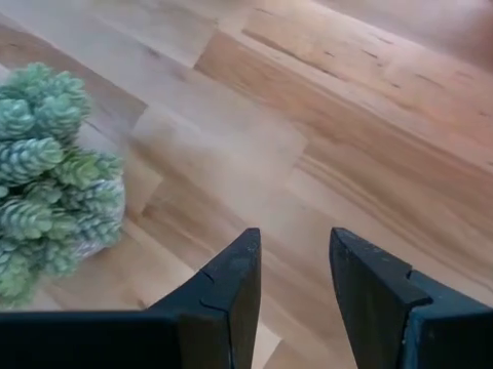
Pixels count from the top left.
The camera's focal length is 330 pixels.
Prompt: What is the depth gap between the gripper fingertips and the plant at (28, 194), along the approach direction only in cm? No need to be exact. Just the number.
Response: 7

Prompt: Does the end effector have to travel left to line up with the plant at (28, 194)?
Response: Yes.

